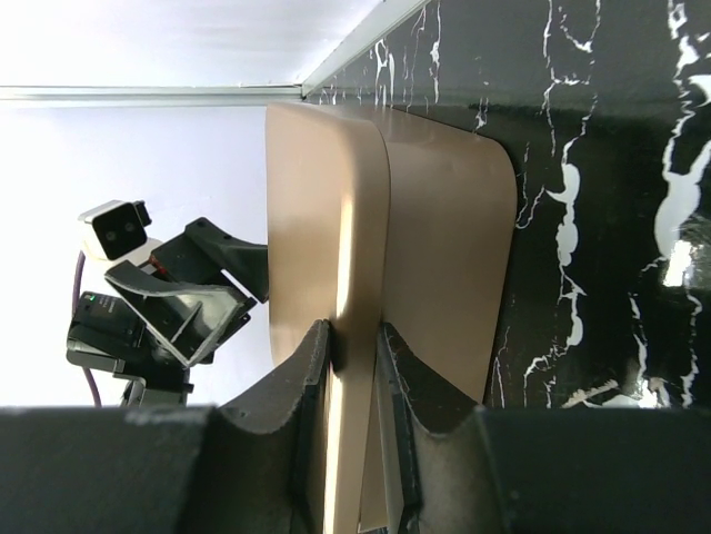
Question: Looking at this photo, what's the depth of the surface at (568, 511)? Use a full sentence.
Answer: Looking through the camera, the surface at (568, 511) is about 2.9 centimeters away.

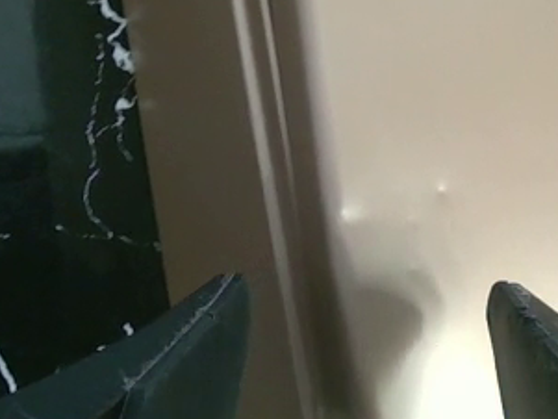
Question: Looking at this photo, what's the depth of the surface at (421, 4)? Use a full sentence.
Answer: Looking through the camera, the surface at (421, 4) is about 16.9 centimeters away.

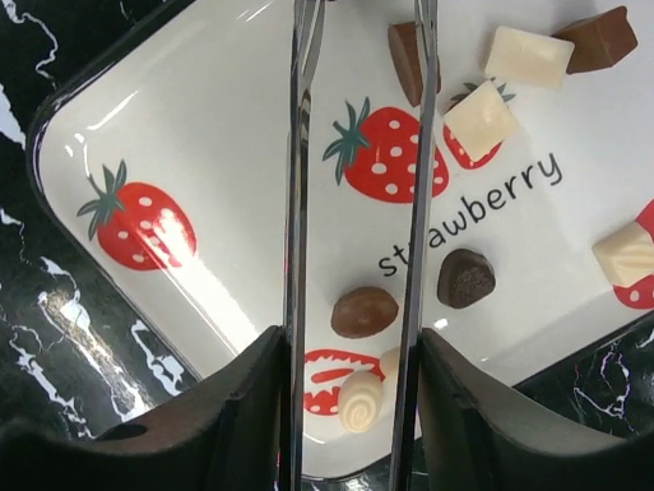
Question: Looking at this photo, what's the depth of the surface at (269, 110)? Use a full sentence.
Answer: Looking through the camera, the surface at (269, 110) is about 25.2 centimeters away.

